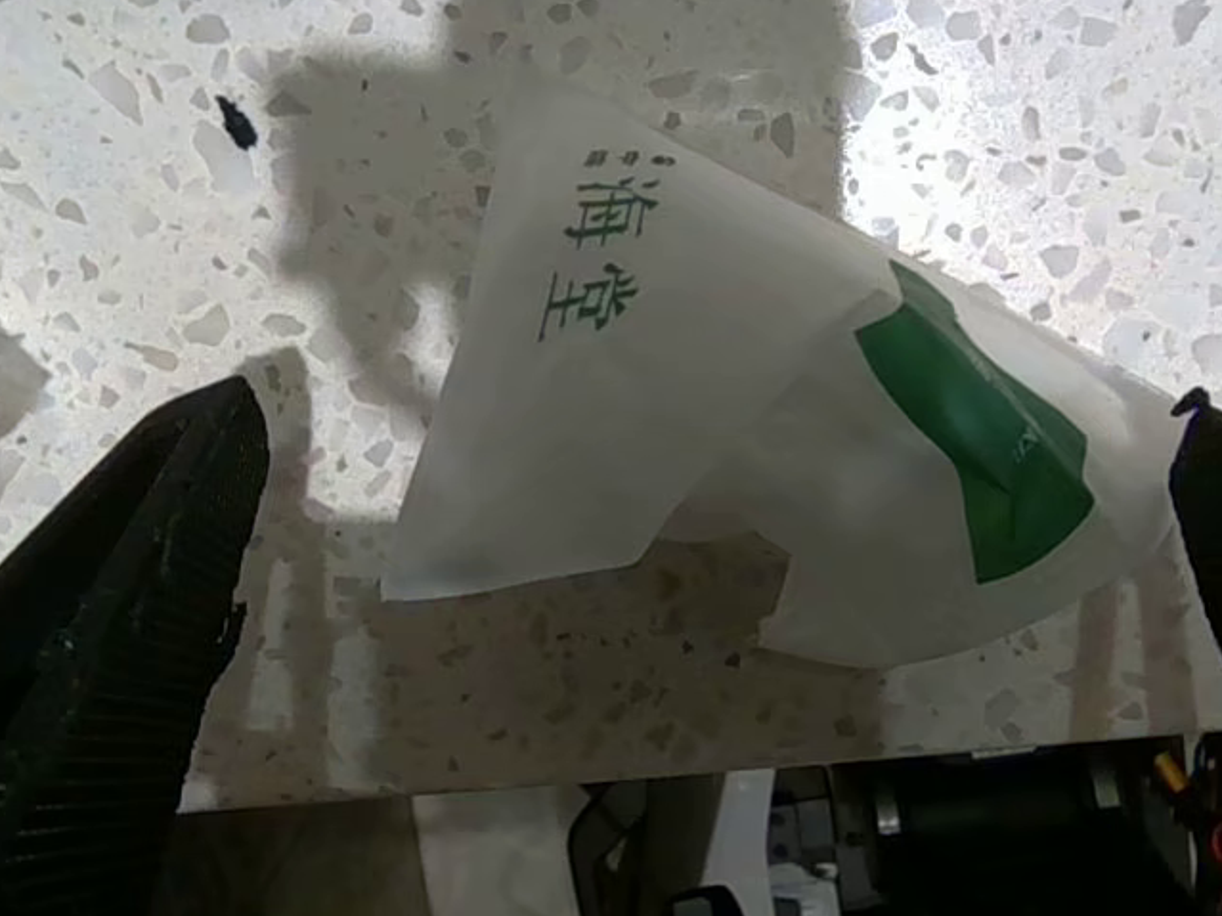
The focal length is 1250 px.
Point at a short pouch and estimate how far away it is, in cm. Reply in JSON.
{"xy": [735, 425], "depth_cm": 10.9}
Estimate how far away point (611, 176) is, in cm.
12.1
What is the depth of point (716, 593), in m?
0.155
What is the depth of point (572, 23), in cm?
14.1
